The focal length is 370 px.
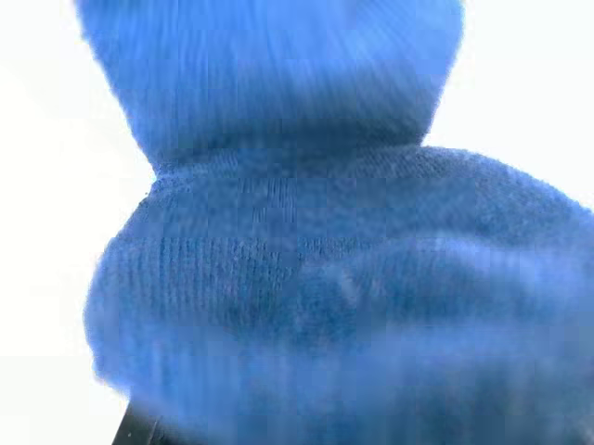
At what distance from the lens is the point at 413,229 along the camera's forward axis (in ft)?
0.212

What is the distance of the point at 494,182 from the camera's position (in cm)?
7.2

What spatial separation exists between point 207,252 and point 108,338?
0.072 ft

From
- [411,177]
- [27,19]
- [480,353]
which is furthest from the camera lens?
[27,19]

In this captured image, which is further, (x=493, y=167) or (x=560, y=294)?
(x=493, y=167)

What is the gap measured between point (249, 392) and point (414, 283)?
0.097 ft

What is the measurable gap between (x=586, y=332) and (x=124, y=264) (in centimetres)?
7.3

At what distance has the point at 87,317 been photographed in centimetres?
6.4

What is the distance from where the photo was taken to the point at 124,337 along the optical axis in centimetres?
6.0

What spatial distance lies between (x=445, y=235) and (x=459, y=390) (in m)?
0.025

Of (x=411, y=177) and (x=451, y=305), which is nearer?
(x=451, y=305)

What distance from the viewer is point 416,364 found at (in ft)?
0.166

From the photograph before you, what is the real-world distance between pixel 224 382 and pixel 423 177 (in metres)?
0.053

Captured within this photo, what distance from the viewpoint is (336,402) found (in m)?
0.051

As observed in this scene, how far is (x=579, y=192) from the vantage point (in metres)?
0.117

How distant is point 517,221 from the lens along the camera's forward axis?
0.065 metres

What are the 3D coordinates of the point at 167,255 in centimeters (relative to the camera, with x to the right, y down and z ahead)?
(-2.2, 0.6, 6.4)

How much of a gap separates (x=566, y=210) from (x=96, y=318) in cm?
8.5

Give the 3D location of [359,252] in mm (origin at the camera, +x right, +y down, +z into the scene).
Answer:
(11, 5, 62)

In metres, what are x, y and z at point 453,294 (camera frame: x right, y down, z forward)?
(0.024, 0.011, 0.054)

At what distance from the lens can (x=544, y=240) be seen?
61 millimetres

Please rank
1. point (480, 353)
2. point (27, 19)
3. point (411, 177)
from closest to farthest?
point (480, 353) → point (411, 177) → point (27, 19)

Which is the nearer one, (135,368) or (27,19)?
(135,368)
